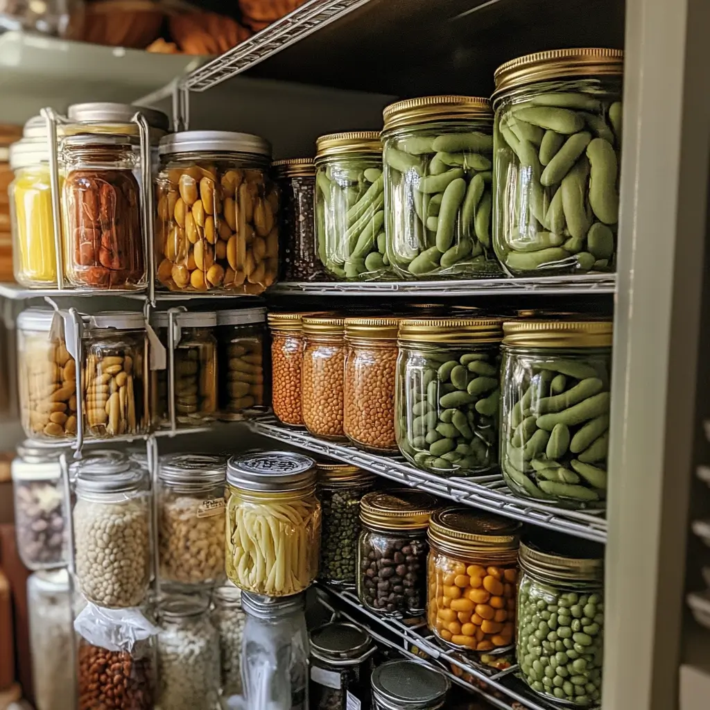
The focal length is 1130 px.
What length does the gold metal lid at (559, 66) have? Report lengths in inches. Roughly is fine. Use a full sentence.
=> At its longest, the gold metal lid at (559, 66) measures roughly 4 inches.
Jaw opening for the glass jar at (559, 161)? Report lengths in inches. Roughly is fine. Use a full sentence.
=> To fit around the glass jar at (559, 161), the fingers should spread 3 inches.
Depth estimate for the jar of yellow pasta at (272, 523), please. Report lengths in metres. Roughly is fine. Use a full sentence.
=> Measured from the camera, the jar of yellow pasta at (272, 523) is 1.00 metres away.
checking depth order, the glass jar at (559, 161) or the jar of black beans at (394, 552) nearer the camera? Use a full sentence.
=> Of the jar of black beans at (394, 552) and the glass jar at (559, 161), the one nearer the lens is the glass jar.
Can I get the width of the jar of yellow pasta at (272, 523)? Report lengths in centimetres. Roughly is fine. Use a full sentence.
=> The span of the jar of yellow pasta at (272, 523) from edge to edge is 8 centimetres.
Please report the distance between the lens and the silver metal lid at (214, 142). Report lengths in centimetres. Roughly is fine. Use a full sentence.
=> Seen from the camera, the silver metal lid at (214, 142) lies at a depth of 102 centimetres.
